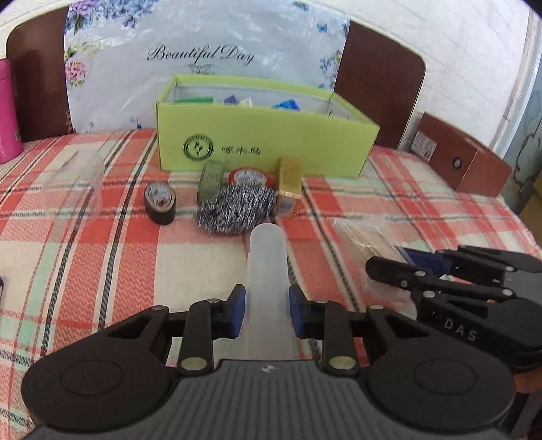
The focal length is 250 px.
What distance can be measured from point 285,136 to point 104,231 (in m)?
0.223

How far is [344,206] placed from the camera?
303mm

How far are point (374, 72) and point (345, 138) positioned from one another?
9.12 inches

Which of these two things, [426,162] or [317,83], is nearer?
[317,83]

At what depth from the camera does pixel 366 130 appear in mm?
293

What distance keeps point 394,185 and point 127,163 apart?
39.9 cm

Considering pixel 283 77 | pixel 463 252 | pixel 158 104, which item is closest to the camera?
pixel 463 252

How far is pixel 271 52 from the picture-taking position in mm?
338

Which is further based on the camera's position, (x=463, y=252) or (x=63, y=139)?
(x=63, y=139)

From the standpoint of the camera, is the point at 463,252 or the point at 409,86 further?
the point at 409,86

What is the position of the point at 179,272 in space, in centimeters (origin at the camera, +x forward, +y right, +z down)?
(19.4, -7.2, 3.5)

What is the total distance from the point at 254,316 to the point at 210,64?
0.381 metres

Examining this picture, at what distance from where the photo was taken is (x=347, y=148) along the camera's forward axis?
0.310 metres

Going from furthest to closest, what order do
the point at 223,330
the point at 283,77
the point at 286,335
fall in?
1. the point at 283,77
2. the point at 286,335
3. the point at 223,330

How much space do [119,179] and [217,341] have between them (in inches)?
8.58

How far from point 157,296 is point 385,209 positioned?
29.9 cm

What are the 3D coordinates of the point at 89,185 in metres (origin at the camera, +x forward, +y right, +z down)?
(0.240, -0.210, -0.052)

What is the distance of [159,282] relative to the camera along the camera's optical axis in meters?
0.182

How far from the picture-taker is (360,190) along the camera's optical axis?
1.109 ft

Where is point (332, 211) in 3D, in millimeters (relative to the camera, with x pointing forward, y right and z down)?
(289, 76, -21)

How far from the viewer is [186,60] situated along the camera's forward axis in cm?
31.8

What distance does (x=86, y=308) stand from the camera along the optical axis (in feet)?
0.491

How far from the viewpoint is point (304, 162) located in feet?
1.036
